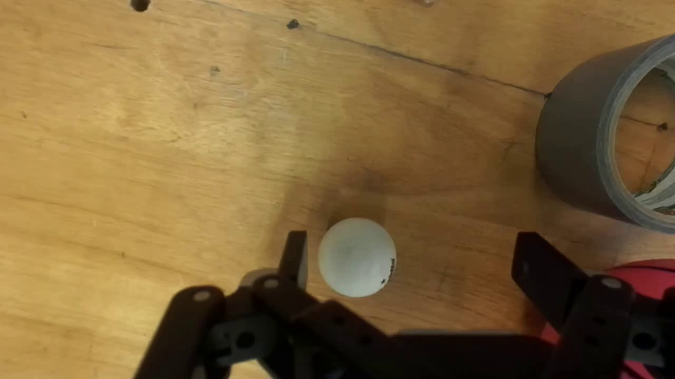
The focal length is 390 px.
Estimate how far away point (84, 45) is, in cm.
19.8
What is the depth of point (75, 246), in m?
0.21
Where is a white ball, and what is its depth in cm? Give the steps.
Pixel: (357, 249)
Endpoints: (357, 218), (357, 296)
Size in pixels = 296 - 218 = 78 px
Physical size ≈ 3.9 cm
Distance = focal length * physical size / size in pixels = 390 * 3.9 / 78 = 19.5 cm
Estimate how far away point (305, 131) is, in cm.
20.9
